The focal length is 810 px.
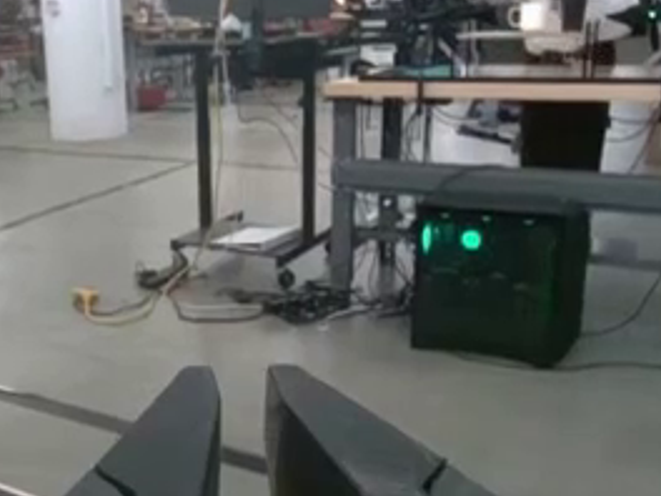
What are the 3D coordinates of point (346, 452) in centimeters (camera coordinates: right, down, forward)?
(0.1, 2.0, 8.1)

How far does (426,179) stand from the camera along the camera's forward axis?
2864 mm

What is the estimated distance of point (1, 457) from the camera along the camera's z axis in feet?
6.345

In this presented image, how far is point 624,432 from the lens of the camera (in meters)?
2.390

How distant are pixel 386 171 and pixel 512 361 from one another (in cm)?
75.3

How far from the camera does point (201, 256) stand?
3.555m

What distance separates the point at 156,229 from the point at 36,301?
103.8 centimetres

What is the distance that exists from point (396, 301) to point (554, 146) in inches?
30.27

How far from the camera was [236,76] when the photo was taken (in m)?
3.220

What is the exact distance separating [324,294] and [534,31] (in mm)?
1159

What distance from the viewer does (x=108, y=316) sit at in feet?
9.395

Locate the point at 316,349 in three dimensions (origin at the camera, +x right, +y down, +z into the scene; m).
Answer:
(-0.059, 0.343, 2.792)

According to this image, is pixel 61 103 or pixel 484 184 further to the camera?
pixel 61 103

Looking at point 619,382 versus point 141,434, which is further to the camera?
point 619,382

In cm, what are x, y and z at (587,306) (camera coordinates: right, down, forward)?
(93.0, 22.2, 329.9)

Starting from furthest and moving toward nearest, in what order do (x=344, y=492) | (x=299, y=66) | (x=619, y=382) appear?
(x=299, y=66), (x=619, y=382), (x=344, y=492)

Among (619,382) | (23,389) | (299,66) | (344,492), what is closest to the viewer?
(344,492)

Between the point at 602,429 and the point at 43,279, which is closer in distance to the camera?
the point at 602,429

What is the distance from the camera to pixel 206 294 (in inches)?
124.45

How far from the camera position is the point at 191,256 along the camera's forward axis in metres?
3.545

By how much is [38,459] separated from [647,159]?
2304 millimetres

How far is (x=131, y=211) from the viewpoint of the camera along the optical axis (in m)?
4.192

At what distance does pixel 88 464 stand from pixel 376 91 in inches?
55.68
